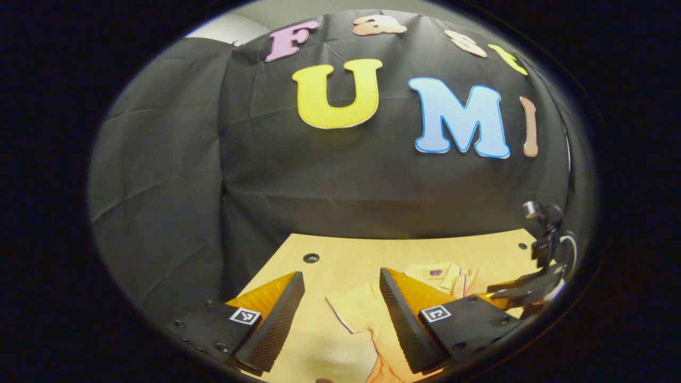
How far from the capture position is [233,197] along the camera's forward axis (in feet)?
2.455

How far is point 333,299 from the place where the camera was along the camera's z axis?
0.372 meters

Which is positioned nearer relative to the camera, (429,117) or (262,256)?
(429,117)

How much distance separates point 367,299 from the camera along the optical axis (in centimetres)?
36.6

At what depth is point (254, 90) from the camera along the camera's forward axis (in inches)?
23.95

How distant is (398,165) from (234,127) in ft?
2.551

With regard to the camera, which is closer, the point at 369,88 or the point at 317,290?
the point at 317,290

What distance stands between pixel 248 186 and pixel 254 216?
0.561ft

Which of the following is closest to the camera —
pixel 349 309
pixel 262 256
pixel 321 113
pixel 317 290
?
pixel 349 309

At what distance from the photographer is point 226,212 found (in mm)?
770

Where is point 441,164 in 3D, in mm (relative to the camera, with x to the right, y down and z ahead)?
(356, -123, 514)

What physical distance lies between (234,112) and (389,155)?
785mm

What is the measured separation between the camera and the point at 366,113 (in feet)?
1.772

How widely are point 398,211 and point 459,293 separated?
0.400 meters

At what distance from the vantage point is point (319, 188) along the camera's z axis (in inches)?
25.39

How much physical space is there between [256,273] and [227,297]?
0.911 feet

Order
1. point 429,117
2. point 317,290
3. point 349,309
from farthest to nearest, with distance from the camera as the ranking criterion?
point 429,117, point 317,290, point 349,309

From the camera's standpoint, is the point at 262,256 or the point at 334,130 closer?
the point at 334,130

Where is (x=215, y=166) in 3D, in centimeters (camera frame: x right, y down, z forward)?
(-64.8, -17.2, 69.9)

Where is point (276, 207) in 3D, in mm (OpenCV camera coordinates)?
(-279, 59, 707)

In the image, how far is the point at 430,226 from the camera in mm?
597

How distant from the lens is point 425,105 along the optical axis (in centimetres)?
47.1

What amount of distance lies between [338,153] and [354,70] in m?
0.414
